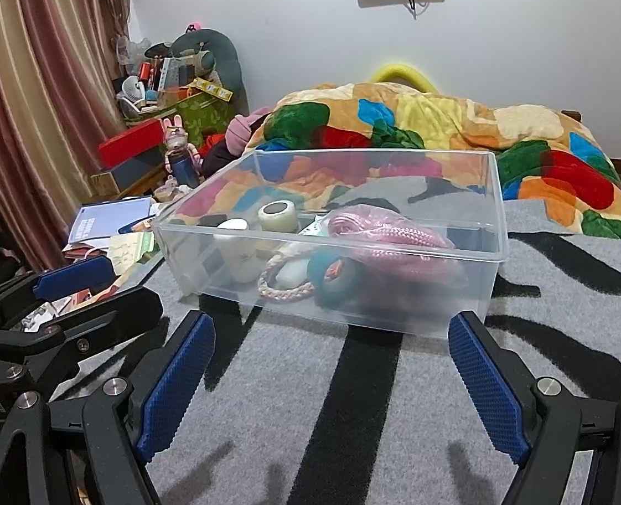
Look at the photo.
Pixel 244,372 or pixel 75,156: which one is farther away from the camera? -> Pixel 75,156 is more distant.
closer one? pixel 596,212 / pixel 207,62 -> Pixel 596,212 is nearer the lens.
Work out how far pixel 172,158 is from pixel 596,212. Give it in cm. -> They're about 123.6 centimetres apart.
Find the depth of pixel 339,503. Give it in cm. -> Pixel 339,503 sits about 13.5 centimetres away.
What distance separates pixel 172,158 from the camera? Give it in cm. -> About 112.5 centimetres from the camera.
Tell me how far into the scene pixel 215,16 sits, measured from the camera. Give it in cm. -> Roughly 158.2 centimetres from the viewpoint.
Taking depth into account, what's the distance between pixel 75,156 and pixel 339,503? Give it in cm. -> Somewhere around 195.3 centimetres.
